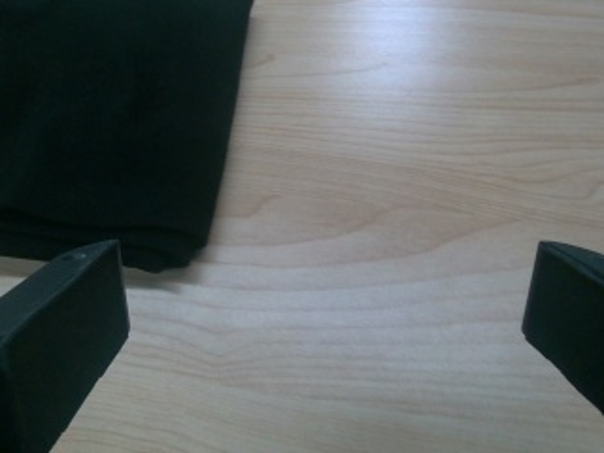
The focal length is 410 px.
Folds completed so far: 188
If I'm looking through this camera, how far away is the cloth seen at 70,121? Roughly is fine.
Approx. 187 millimetres.
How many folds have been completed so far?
So far, 188 folds have been completed.
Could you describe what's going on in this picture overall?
A dark, folded piece of fabric lies at the upper left of a pale surface with a wood-grain pattern. Two dark gripper fingers reach in from the lower left and the right edge, and the area between them is empty.
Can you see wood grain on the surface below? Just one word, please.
Yes
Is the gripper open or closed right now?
The gripper is open, with a wide gap between its two jaws.
